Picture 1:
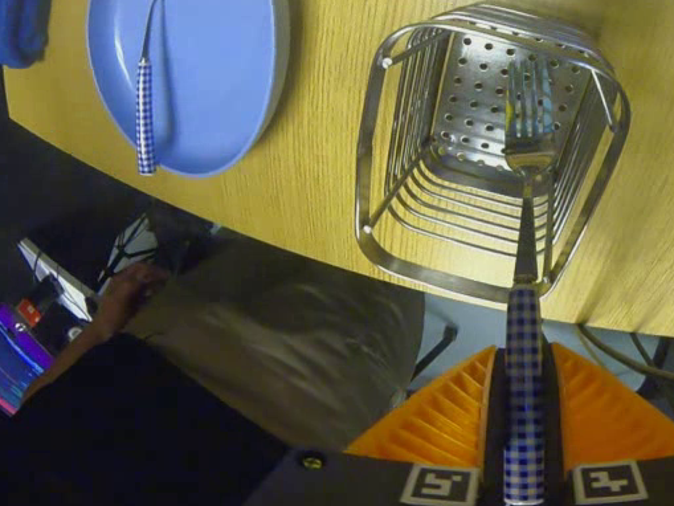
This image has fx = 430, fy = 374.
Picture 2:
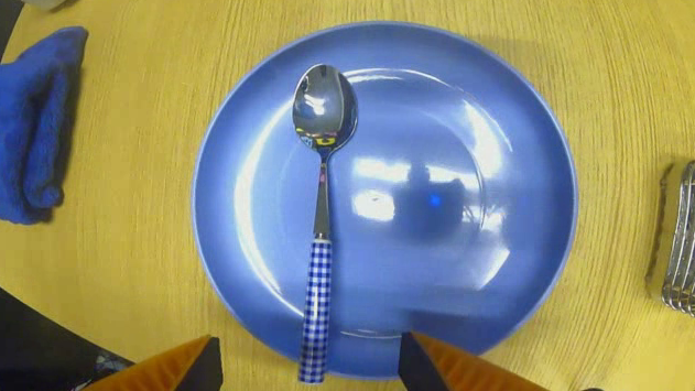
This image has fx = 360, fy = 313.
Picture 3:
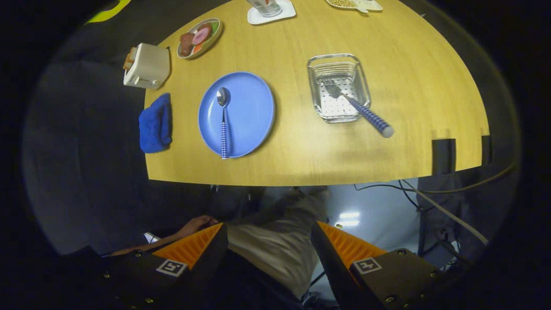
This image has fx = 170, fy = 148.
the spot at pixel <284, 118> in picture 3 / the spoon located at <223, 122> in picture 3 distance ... 0.14 meters.
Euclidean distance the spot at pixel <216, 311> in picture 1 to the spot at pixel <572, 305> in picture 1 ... 0.36 meters.
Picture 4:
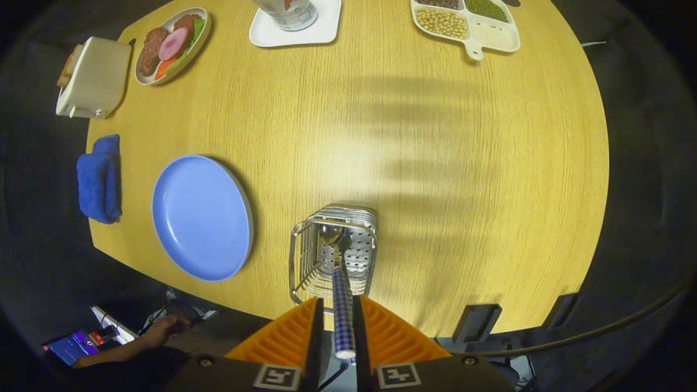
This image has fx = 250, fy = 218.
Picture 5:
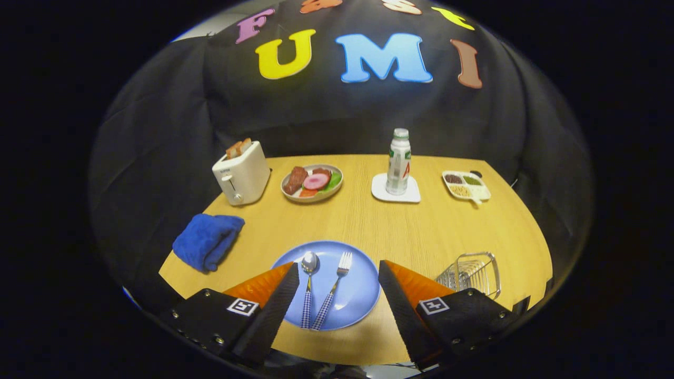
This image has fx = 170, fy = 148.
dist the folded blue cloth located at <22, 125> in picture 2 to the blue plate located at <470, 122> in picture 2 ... 0.33 meters.
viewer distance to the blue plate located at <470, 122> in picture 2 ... 0.19 meters.
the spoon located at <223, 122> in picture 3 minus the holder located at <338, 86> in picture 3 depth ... 0.09 meters.
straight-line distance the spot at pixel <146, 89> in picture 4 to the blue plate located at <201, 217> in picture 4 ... 0.34 meters.
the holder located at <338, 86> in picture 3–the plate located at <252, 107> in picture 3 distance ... 0.19 meters.
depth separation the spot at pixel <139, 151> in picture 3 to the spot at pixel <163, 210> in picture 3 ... 0.18 meters.
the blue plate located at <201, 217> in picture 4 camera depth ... 0.34 meters.
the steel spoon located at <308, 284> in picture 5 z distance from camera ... 0.26 meters.
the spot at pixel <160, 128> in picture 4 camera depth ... 0.35 meters.
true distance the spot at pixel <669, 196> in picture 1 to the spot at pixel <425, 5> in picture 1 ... 0.18 meters.
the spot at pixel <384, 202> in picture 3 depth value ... 0.85 meters.
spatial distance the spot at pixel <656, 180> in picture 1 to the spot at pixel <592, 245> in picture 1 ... 0.07 meters.
